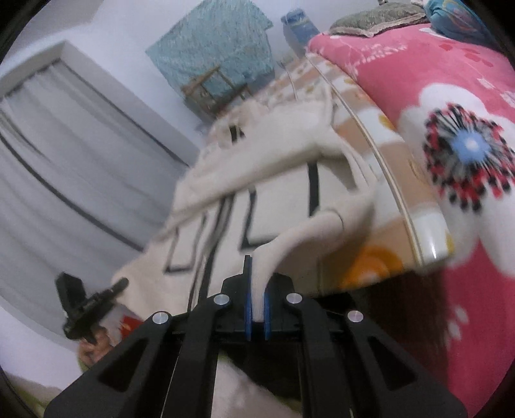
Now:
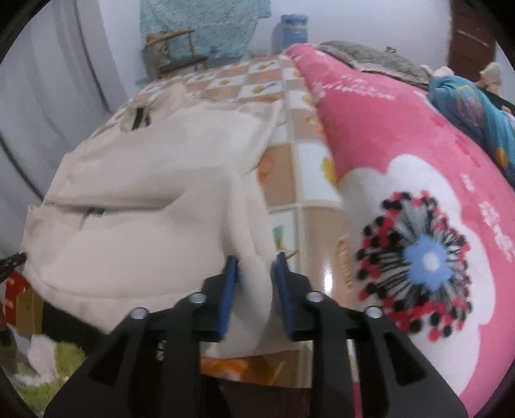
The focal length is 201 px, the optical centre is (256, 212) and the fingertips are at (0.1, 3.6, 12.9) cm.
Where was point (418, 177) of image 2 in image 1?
[443, 96]
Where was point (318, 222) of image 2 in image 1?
[391, 155]
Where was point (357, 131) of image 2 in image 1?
[392, 86]
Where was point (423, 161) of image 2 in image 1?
[443, 83]
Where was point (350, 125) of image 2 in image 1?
[385, 85]
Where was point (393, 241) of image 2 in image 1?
[441, 143]
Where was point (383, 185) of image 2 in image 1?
[422, 113]
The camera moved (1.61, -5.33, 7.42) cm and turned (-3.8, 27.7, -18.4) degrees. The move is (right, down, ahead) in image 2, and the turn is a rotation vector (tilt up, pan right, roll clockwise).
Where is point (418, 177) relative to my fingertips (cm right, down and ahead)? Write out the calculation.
In image 1: (443, 96)
Lens distortion: too large to triangulate
Depth by eye ~ 15.3 cm
Right of the camera ~ 16.5 cm
Down from the camera ~ -3.6 cm
From the fingertips = (right, down, depth) - fingertips = (16.5, -3.6, 15.3) - (0.1, 3.6, 12.9) = (16.4, -7.2, 2.4) cm
Between the fingers? no
